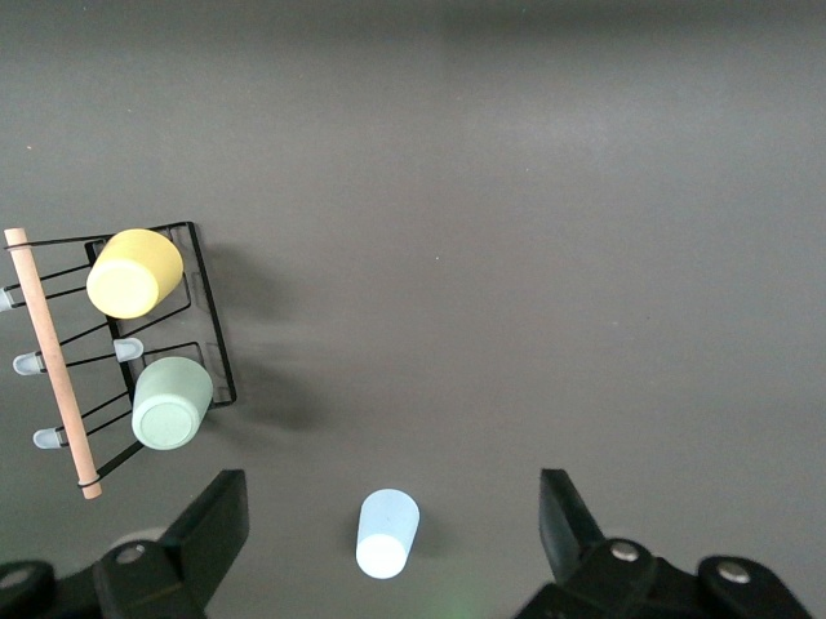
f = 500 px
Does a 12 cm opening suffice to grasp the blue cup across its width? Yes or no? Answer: yes
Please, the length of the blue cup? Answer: 10.4 cm
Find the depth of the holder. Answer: 60.3 cm
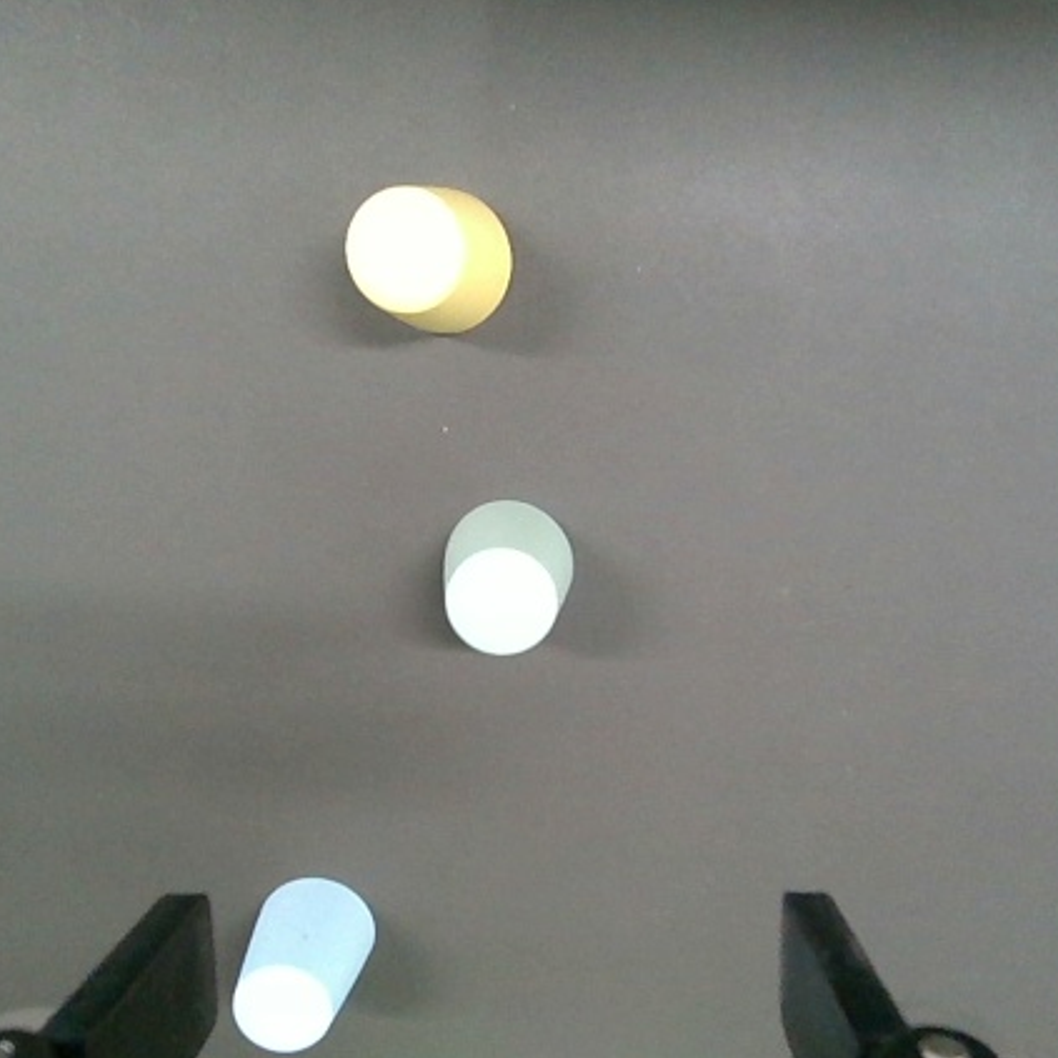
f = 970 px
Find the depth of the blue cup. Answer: 54.9 cm
